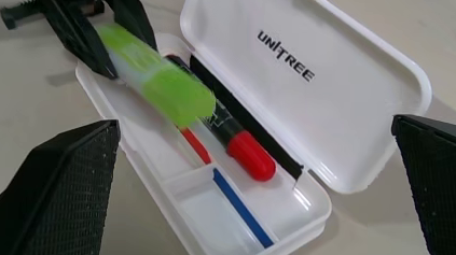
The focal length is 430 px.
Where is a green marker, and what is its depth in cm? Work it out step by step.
Location: (176, 94)
Edges: (138, 92), (164, 59)
Apparent size = sqrt((164 - 138)^2 + (92 - 59)^2) = 42 px
Actual size ≈ 2.8 cm
Distance from the camera = focal length * actual size / apparent size = 430 * 2.8 / 42 = 28.7 cm
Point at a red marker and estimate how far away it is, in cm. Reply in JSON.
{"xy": [240, 144], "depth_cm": 29.7}
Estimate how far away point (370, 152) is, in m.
0.264
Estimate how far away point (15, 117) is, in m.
0.290
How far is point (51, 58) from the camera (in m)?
0.340
